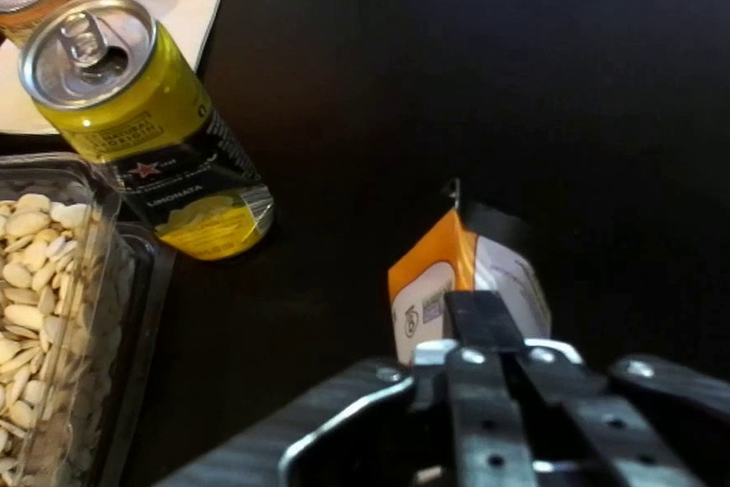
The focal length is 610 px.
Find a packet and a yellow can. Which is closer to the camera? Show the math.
Packet: at (511, 274), depth ≈ 18.3 cm
Yellow can: at (164, 133), depth ≈ 24.9 cm
Comparison: 18.3 < 24.9
Closer to the camera: packet
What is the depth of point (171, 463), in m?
0.313
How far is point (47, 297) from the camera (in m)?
0.305
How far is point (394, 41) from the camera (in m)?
0.399
